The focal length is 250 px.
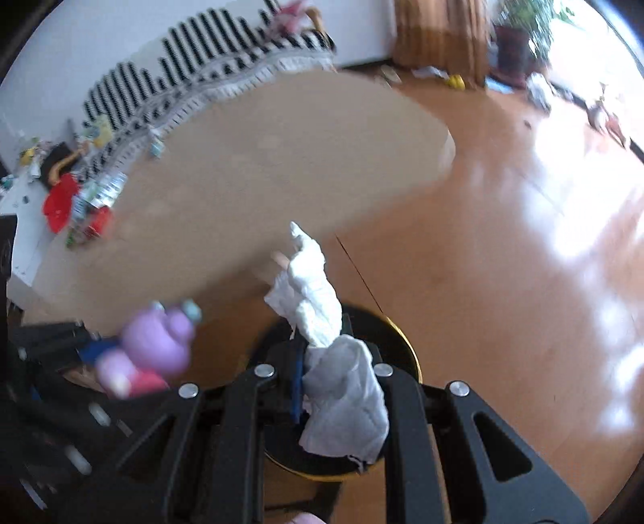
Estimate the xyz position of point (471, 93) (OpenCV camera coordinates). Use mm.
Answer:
(980, -1138, 1125)

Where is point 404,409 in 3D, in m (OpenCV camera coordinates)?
(0.023, 0.042, 0.060)

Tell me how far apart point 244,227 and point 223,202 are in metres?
0.048

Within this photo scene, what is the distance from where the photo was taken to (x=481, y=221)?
66.1cm

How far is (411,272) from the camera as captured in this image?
25.05 inches

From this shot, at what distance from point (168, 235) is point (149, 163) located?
280 millimetres

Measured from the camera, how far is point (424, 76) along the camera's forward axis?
4.485 ft

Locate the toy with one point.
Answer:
(157, 339)

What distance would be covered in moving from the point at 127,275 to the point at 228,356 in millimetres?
458

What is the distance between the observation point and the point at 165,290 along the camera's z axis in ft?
0.543

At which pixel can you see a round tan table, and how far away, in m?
[262, 169], 0.217 m

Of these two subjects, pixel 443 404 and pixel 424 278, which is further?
pixel 424 278

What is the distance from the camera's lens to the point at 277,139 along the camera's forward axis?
0.246 metres

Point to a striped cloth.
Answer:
[201, 53]

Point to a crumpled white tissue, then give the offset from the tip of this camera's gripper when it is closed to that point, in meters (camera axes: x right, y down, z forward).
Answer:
(318, 294), offset (-0.004, -0.022, -0.014)

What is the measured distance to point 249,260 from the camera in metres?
0.161

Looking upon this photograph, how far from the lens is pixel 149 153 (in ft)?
1.283

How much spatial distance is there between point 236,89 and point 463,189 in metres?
0.987

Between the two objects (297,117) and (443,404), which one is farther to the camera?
(297,117)

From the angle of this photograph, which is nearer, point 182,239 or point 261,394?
point 261,394

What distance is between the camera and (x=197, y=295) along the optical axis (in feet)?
0.518
